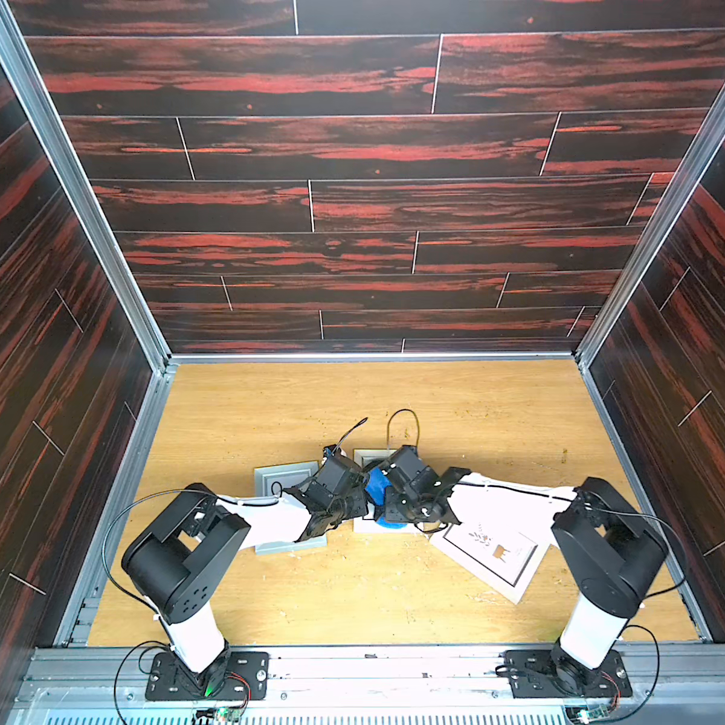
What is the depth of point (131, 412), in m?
1.12
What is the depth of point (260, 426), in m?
1.09
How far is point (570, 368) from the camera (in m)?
1.22
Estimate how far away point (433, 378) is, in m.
1.19
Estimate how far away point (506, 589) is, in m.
0.83
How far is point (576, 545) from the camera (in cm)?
46.6
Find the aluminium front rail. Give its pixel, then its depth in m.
(301, 683), 0.748 m
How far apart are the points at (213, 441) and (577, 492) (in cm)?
81.2
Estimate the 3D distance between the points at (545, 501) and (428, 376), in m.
0.70
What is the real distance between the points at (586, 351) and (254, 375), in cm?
91.6
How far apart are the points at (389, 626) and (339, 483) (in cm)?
29.7
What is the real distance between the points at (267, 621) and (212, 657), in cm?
18.8
